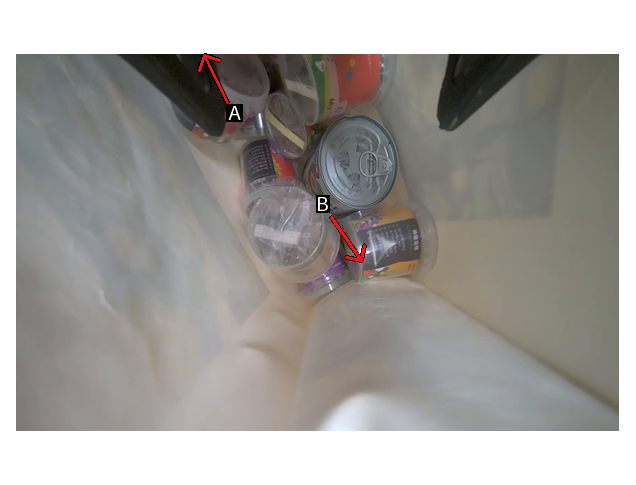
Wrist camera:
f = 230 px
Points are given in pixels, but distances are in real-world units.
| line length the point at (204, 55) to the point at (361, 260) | 6.4 inches. |
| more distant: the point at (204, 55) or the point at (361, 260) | The point at (361, 260). |
